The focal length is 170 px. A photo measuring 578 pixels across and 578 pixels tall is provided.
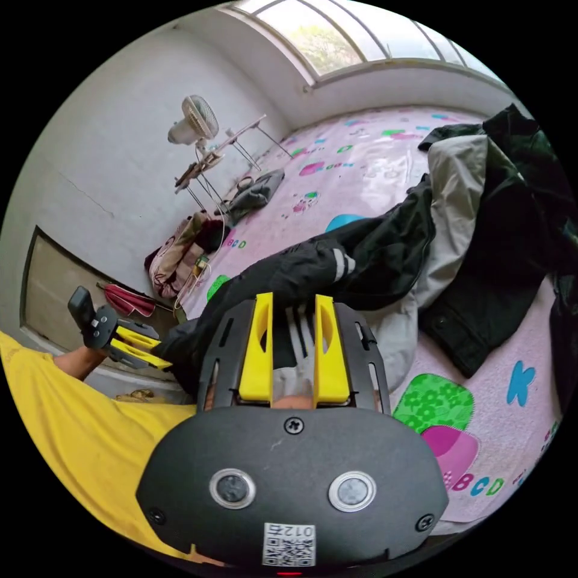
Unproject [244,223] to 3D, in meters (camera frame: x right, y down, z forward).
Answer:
(-0.233, -0.360, 0.791)

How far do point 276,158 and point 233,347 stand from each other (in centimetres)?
160.7

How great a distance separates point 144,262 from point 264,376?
1.608m

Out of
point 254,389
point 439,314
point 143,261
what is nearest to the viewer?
point 254,389

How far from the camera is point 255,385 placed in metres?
0.062

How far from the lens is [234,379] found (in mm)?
63

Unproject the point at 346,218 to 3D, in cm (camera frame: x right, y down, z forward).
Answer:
(16.0, -21.5, 43.7)

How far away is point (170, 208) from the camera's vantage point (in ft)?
3.568

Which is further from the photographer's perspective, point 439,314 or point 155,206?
point 155,206

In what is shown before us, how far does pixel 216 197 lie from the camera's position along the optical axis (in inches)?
52.20

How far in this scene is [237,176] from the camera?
4.512 feet

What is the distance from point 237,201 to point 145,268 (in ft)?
3.394

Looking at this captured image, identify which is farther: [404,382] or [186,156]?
[186,156]

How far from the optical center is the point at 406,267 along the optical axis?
0.231 meters

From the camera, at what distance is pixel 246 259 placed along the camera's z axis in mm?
614

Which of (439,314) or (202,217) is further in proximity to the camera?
(202,217)

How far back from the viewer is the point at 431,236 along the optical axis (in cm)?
23.6

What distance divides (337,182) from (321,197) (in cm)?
10.0

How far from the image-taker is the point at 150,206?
97.2 centimetres

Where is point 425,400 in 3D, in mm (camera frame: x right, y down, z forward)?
(220, 171, 188)

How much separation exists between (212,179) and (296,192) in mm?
1114

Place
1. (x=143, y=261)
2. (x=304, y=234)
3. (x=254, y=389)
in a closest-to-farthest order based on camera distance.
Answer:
1. (x=254, y=389)
2. (x=304, y=234)
3. (x=143, y=261)

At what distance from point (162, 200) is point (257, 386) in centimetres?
162.7
